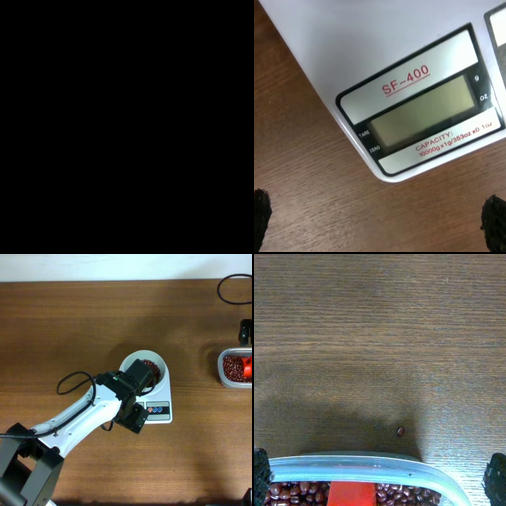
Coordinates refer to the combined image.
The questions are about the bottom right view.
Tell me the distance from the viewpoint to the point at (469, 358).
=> about 19.6 centimetres
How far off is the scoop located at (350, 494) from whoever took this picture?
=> about 14.8 centimetres
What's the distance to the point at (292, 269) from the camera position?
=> about 19.5 centimetres
